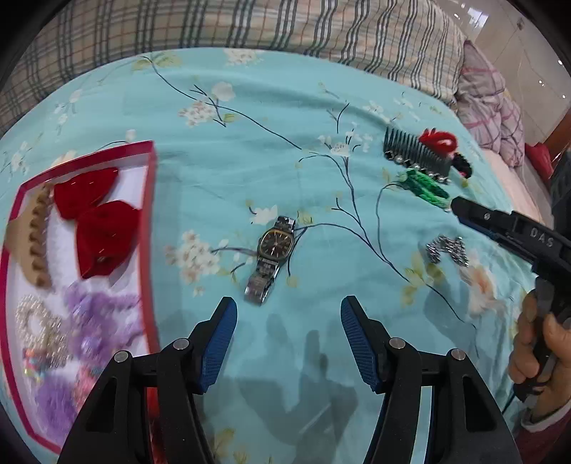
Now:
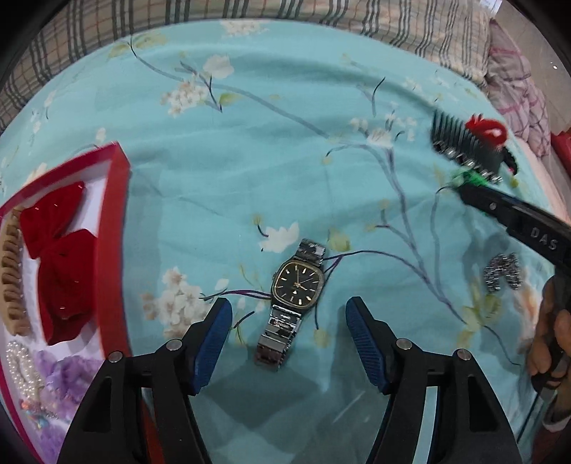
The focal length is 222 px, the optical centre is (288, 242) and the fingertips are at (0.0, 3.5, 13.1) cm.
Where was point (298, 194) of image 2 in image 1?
[278, 187]
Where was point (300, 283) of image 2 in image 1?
[277, 243]
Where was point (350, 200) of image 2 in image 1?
[314, 191]
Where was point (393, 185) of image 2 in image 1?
[347, 182]
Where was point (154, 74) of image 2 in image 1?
[173, 91]
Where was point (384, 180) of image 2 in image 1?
[341, 179]
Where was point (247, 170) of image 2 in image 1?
[243, 170]
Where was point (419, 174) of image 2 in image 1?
[369, 175]
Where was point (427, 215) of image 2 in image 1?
[373, 202]
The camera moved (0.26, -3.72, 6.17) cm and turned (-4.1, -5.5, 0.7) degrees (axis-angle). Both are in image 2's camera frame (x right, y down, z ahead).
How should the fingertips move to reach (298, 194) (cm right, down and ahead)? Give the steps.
Match in image 1: (278, 187)
Lens distortion: too large to triangulate
Estimated depth ≈ 13.9 cm
Right of the camera = (x − centre x) × depth ÷ focal length = (298 − 288) × 13.9 ÷ 222 = 0.6 cm
Down from the camera = (y − centre y) × depth ÷ focal length = (194 − 242) × 13.9 ÷ 222 = -3.0 cm
Offset = (right, down, depth) − fingertips = (0.6, -3.0, 13.9) − (0.0, 3.5, 13.1) = (0.6, -6.5, 0.8) cm
Would the fingertips close on that exact spot? no
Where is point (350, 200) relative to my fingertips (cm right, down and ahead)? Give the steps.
Match in image 1: (314, 191)
Lens distortion: small
With the camera's turn undone = (314, 191) rotated by (4.1, 5.5, -0.7) degrees = (336, 173)
Parallax in y = 173 − 200 = -27 px
Pixels from centre = 173 − 242 = -69 px
Depth = (focal length × move down − pixels from centre × move ahead) ÷ parallax = (222 × (-3.72) − (-69) × 6.17) ÷ (-27) = (-825.84 − (-425.73)) ÷ (-27) = -400.11 ÷ (-27) = 14.8 cm
Right of the camera ≈ 4.4 cm
Down from the camera ≈ -2.9 cm
Offset = (right, down, depth) − fingertips = (4.4, -2.9, 14.8) − (0.0, 3.5, 13.1) = (4.4, -6.4, 1.7) cm
Would the fingertips close on that exact spot? no
